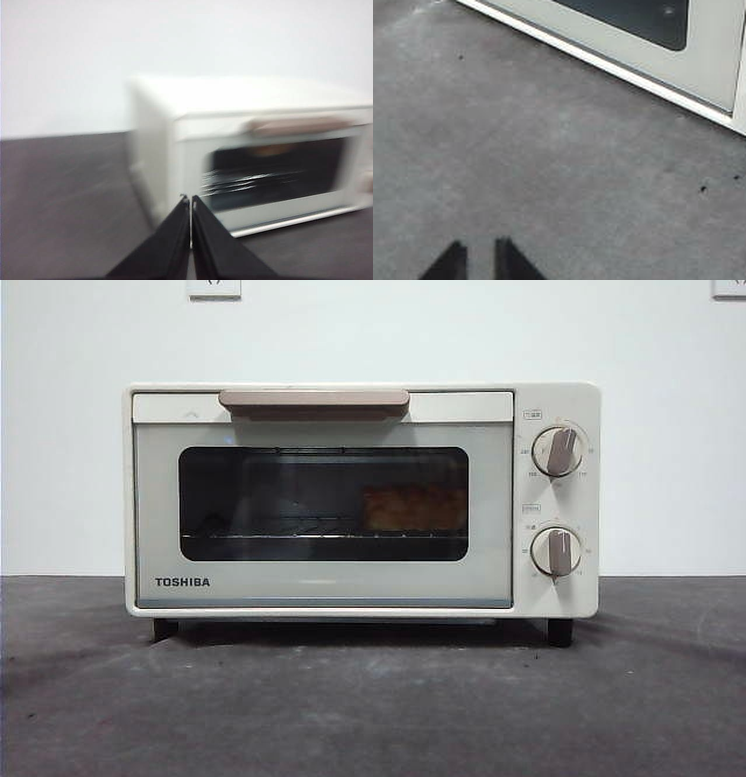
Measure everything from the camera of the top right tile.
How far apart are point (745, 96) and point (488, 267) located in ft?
0.597

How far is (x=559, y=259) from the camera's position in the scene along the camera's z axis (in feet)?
1.328

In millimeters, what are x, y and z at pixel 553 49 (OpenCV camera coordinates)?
(-4, -70, 509)

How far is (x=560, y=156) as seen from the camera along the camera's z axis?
1.472ft

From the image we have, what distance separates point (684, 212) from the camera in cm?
41.7

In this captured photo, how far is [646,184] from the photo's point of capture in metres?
0.430

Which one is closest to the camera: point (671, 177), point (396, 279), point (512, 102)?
point (396, 279)

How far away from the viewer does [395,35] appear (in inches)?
21.16

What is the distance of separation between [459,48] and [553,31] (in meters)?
0.088

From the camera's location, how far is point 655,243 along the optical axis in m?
0.406

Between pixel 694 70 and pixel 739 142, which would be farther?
pixel 739 142

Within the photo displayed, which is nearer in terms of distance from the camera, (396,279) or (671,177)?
(396,279)

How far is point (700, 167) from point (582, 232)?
8.8 centimetres

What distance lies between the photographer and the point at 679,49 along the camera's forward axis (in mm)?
403

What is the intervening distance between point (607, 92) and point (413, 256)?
18.0 cm

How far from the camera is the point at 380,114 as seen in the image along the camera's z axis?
0.486 m

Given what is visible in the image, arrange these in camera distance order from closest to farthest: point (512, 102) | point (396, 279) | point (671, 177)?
point (396, 279) < point (671, 177) < point (512, 102)

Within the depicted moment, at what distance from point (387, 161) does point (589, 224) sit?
151mm

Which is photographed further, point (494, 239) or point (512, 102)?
point (512, 102)

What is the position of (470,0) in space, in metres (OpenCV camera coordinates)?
(-0.070, -0.111, 0.511)

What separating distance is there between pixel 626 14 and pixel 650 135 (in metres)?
0.087

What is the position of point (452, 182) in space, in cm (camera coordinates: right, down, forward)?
(-7.3, 2.9, 44.4)

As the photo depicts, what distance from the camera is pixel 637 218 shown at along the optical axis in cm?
41.7
